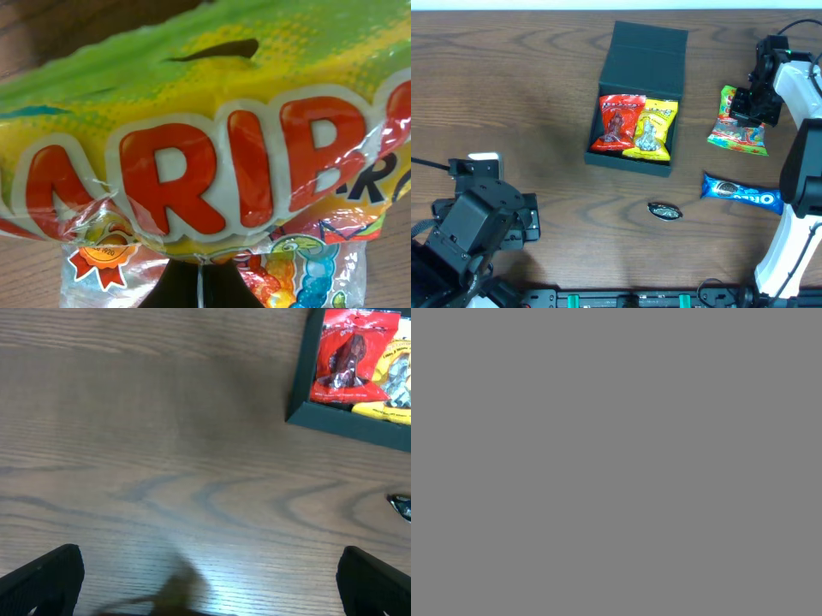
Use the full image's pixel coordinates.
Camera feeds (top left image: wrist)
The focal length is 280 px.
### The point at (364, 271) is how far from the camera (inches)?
about 4.9 in

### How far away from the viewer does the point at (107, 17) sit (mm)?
about 80 mm

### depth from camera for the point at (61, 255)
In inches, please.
about 4.9 in

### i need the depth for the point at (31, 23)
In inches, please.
about 3.2 in

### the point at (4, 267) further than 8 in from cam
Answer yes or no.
no

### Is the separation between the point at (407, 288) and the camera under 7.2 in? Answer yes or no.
yes

